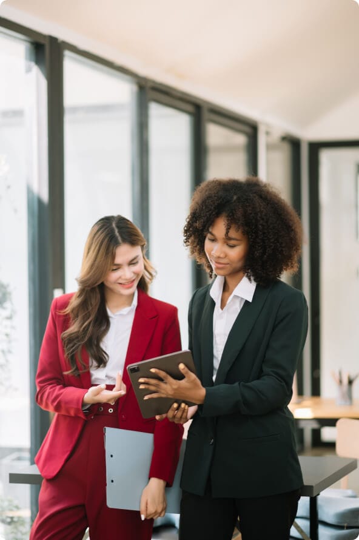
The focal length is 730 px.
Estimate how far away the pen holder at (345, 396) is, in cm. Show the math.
Endpoints: (344, 385), (344, 405)
Real span ≈ 13.5 cm
Apparent span = 405 - 385 = 20 px
Depth = focal length × real span / apparent span = 730 × 13.5 / 20 = 492.8 cm
